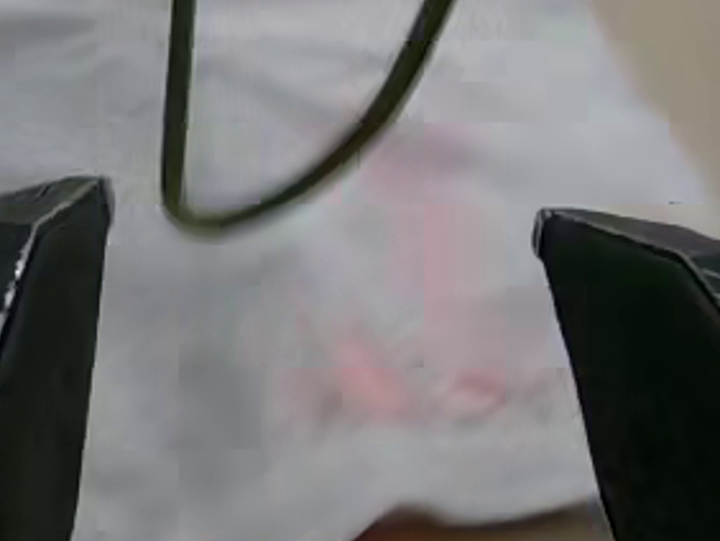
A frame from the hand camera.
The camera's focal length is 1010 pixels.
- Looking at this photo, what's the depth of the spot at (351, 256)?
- About 32.6 centimetres from the camera.
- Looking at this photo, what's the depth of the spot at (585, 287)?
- About 9.7 centimetres from the camera.
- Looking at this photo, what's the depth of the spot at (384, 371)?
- About 30.5 centimetres from the camera.
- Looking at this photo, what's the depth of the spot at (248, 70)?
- About 38.1 centimetres from the camera.
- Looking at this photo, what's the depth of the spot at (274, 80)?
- About 38.0 centimetres from the camera.
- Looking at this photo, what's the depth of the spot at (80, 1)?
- About 38.6 centimetres from the camera.
